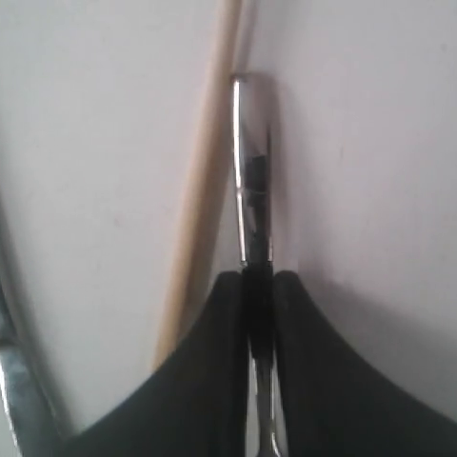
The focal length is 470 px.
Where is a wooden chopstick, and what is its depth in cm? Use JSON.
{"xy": [200, 189], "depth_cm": 13.1}
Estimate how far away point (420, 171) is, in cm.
12.8
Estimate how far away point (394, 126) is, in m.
0.127
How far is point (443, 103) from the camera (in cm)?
12.6
